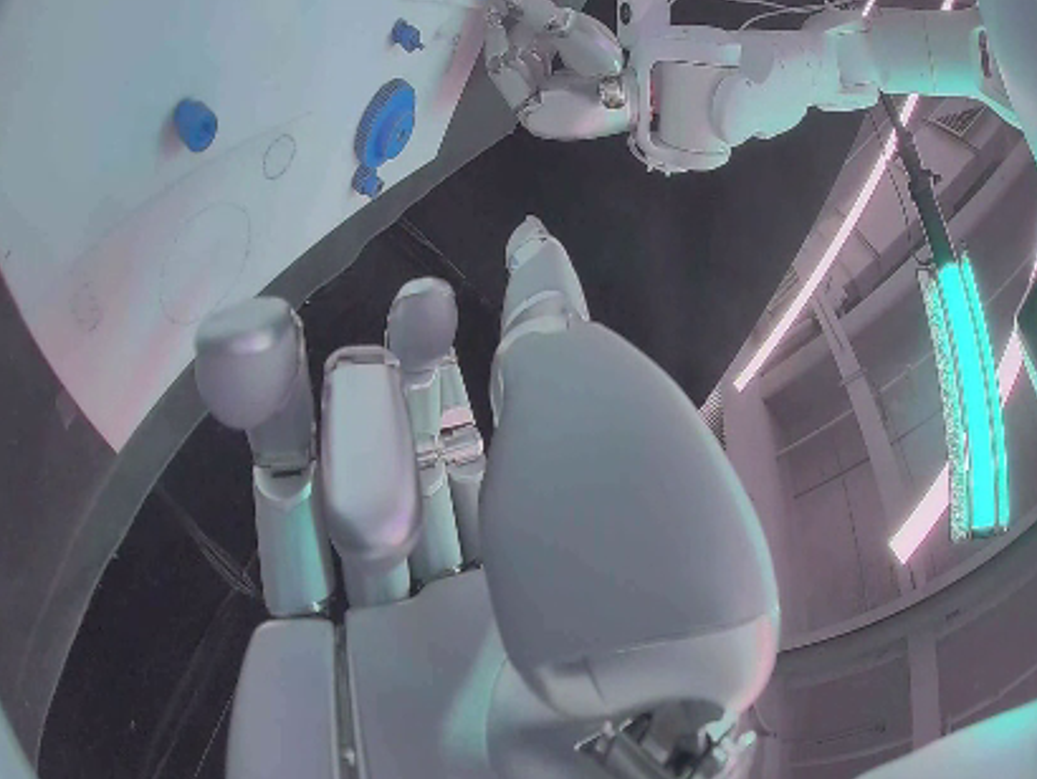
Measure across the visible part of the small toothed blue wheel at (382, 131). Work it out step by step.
True span ~ 5.9 cm
Endpoints: (367, 164), (407, 83)
Span in the image = sqrt((407 - 367)**2 + (164 - 83)**2) = 90 px
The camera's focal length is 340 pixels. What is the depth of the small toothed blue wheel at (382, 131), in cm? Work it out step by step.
Distance from the camera = focal length * true span / span in the image = 340 * 5.9 / 90 = 22.3 cm
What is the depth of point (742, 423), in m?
2.086
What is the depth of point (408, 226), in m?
0.831
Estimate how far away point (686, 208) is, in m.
0.869
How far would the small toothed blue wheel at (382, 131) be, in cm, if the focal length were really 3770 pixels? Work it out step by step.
Distance from the camera = focal length * true span / span in the image = 3770 * 5.9 / 90 = 247.1 cm
